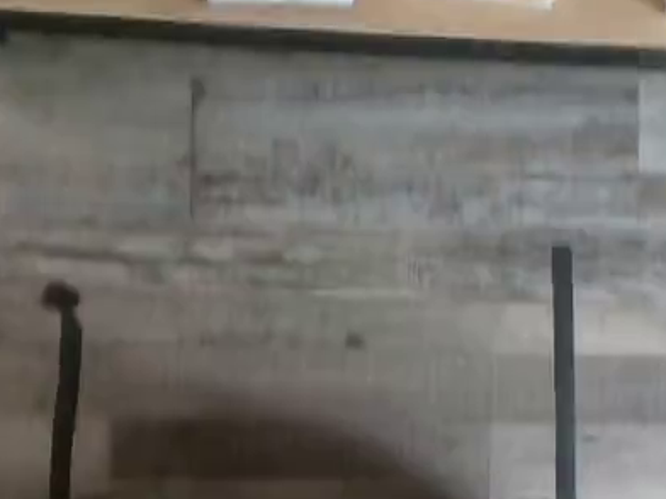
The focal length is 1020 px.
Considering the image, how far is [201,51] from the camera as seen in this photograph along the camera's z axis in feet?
3.170

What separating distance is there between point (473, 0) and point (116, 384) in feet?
1.536

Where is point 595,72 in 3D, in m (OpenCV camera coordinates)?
(0.248, -0.167, 0.985)

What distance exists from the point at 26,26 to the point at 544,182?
498 mm

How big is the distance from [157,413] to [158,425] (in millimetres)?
11

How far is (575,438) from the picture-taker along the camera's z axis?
95.2cm

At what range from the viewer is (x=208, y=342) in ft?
3.091

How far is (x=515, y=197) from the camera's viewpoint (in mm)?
969

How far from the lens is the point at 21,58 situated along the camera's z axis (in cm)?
95.7

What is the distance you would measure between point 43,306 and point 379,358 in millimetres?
314

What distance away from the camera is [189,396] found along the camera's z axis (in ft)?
3.075

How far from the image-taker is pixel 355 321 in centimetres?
95.1

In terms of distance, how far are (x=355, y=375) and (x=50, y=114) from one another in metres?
0.372

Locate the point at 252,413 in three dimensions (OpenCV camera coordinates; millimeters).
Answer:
(-75, 151, 939)

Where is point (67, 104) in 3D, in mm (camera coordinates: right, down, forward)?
(-246, -134, 955)

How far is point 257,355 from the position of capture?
94.3 centimetres

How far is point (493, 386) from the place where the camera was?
0.952 metres

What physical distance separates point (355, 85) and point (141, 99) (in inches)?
7.87
